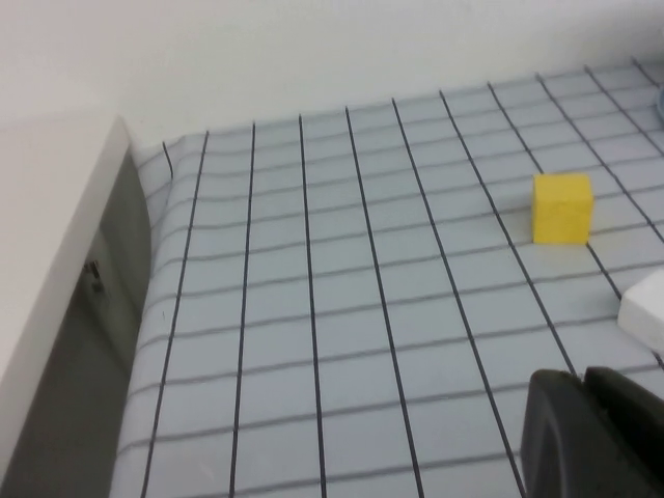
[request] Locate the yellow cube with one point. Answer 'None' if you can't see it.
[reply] column 560, row 208
